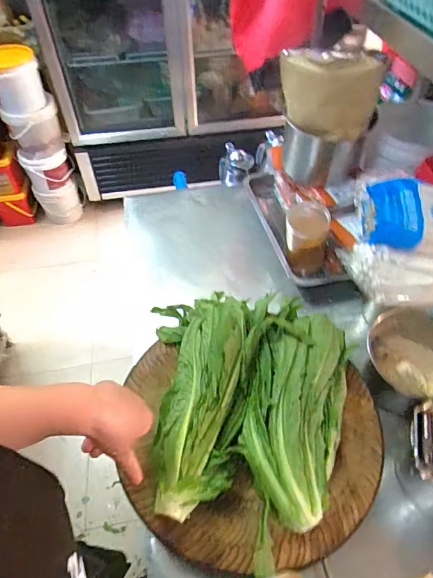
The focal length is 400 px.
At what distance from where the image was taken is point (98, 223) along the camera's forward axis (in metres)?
2.14

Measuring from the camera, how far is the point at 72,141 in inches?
73.28

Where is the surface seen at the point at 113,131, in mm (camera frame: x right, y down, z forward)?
(-498, -761, 1915)

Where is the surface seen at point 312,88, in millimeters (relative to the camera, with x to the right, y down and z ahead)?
(178, -370, 732)

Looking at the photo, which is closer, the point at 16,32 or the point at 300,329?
the point at 300,329

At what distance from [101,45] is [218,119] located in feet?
2.05

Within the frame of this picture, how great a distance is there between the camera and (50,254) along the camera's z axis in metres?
2.06

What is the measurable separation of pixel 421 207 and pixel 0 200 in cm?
200.6

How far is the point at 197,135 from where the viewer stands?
1953mm

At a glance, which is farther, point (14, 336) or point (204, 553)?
point (14, 336)

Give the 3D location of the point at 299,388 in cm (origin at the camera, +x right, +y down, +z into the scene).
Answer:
(11.6, 14.0, 55.7)

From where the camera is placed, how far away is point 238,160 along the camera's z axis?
1.07 m

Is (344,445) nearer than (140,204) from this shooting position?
Yes

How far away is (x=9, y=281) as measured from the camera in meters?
2.02

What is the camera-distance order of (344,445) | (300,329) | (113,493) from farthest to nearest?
1. (113,493)
2. (300,329)
3. (344,445)

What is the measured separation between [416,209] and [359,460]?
0.38 metres

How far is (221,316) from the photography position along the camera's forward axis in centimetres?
62.0

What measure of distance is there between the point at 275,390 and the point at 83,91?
178.9cm

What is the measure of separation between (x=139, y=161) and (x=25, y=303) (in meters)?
0.93

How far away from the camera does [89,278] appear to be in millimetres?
1994

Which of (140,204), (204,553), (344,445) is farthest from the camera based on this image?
(140,204)

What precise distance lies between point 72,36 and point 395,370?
187.4 centimetres

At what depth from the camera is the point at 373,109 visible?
28.62 inches
